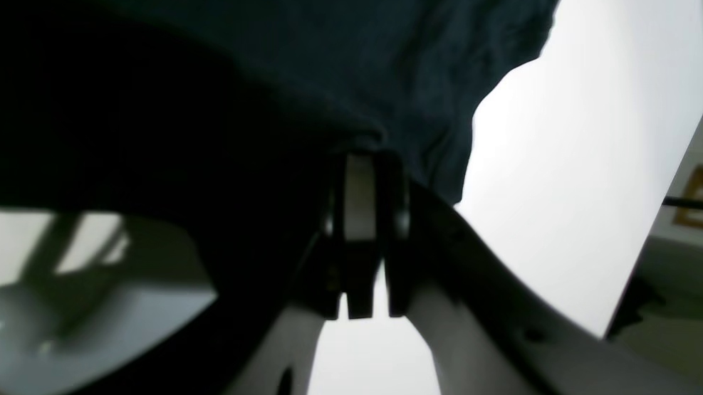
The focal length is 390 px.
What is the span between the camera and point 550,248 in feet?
1.190

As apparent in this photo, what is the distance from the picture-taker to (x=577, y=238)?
392 mm

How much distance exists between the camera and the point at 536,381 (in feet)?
0.162

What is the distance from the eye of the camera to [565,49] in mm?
320

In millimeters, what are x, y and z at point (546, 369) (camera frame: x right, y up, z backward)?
(26, -23, -50)

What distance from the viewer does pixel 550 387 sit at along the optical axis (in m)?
0.048

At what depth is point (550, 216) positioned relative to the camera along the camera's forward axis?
35.3cm

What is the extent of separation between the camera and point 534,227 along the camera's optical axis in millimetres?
339

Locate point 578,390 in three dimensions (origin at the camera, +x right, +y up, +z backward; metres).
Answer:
(0.028, -0.024, -0.047)

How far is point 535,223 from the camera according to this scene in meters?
0.340
